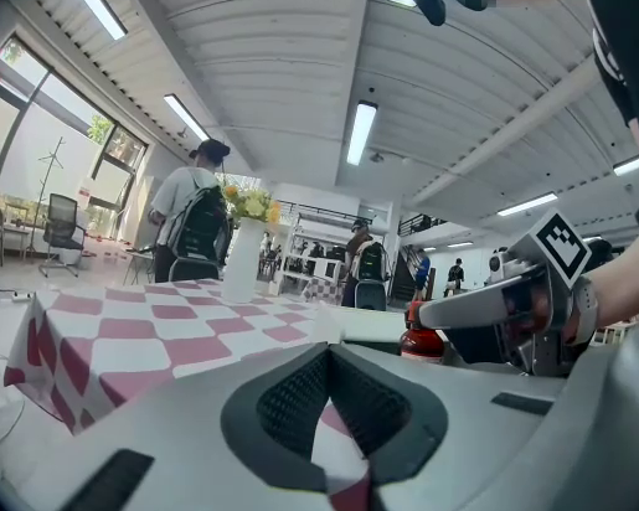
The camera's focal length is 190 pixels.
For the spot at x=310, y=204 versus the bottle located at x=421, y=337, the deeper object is the spot at x=310, y=204.
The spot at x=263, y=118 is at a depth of 2.50 m.
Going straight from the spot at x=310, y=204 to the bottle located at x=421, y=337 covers 4.91 m.
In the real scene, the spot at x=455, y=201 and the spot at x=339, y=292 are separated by 3.63 m, point to point.
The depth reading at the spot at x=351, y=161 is 2.64 m.
